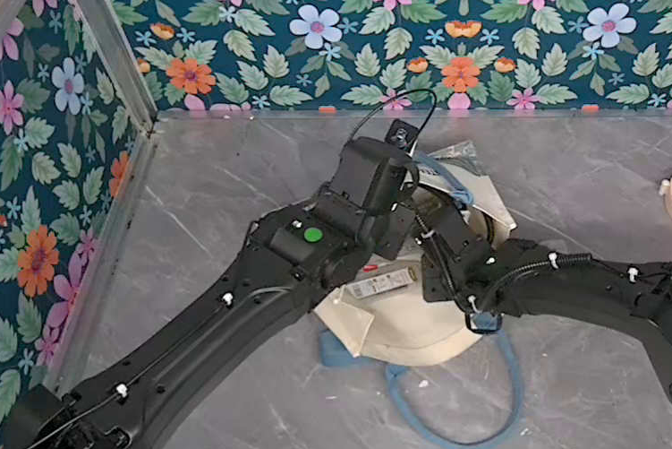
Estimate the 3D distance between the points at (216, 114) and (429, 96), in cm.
41.3
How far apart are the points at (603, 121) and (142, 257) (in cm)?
84.1
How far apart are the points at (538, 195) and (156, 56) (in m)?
0.718
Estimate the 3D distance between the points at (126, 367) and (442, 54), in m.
0.831
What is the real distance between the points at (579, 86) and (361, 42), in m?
0.410
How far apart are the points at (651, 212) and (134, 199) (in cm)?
88.7
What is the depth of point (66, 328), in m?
1.026
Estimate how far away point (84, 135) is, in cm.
109.1
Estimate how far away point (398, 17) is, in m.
1.112
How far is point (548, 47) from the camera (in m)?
1.159
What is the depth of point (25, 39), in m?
0.925
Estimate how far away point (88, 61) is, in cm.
109.5
